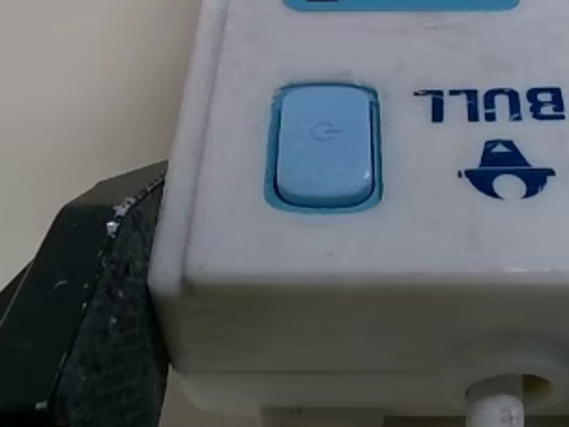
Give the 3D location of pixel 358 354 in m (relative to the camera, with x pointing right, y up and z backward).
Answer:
(0.008, -0.015, -0.081)

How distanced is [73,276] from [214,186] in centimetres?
1.8

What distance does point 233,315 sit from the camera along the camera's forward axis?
3.02 inches

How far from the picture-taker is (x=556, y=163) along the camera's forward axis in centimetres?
7.9

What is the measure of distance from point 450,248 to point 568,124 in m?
0.02

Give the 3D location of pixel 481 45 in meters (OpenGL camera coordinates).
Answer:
(0.025, 0.021, -0.090)

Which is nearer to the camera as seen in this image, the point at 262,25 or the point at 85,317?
the point at 85,317

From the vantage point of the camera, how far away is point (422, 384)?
0.08 m

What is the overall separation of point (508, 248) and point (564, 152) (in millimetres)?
15

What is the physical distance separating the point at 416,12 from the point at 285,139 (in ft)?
0.09

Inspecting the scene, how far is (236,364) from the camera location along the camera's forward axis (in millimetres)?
84

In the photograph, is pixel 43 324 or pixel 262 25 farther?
pixel 262 25

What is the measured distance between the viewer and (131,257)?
2.98 inches

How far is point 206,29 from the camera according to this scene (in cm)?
9.6

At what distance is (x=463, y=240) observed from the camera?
0.243ft

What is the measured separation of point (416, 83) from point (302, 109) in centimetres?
1.4

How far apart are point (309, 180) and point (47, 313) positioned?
0.03 metres

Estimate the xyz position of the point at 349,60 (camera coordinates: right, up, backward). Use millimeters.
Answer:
(8, 19, -90)

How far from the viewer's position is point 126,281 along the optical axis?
74mm

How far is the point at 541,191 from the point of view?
7.7 centimetres
